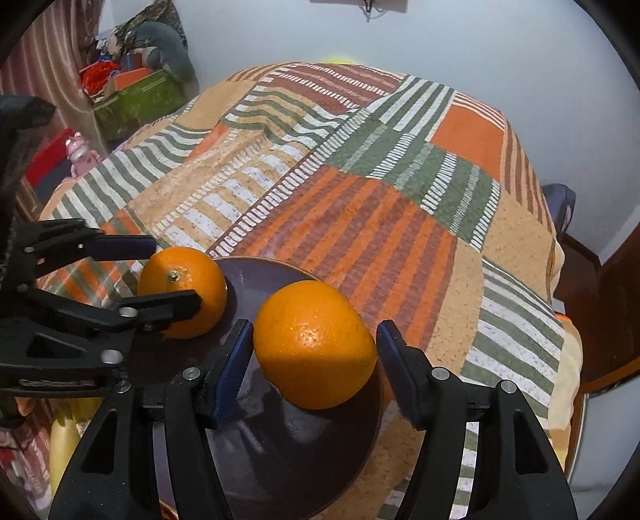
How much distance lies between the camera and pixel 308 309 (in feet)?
0.34

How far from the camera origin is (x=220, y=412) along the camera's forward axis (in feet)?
0.21

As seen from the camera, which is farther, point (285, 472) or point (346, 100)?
point (346, 100)

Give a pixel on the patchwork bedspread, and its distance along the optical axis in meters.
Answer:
(360, 200), 0.223 meters

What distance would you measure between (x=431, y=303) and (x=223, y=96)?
433mm

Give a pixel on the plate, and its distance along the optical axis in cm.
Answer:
(280, 460), 11.1 cm

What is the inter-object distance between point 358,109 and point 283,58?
1.01 metres

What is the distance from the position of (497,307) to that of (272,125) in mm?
334

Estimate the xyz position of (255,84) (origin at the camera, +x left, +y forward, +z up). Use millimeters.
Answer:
(96, 325, 303)

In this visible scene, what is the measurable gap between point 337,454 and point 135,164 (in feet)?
1.34

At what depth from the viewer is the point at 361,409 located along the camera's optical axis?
0.398ft

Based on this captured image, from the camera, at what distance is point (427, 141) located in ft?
0.91

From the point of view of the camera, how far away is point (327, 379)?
0.307ft

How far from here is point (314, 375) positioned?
93mm

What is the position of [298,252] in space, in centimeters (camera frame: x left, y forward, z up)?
(1.2, 20.1, 1.0)

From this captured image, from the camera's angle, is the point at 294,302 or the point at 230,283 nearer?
the point at 294,302

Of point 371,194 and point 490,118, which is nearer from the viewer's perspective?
point 371,194

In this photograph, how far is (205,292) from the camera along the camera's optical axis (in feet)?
0.47

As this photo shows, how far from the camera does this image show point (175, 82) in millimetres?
985

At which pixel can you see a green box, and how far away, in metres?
(136, 100), 0.832 metres
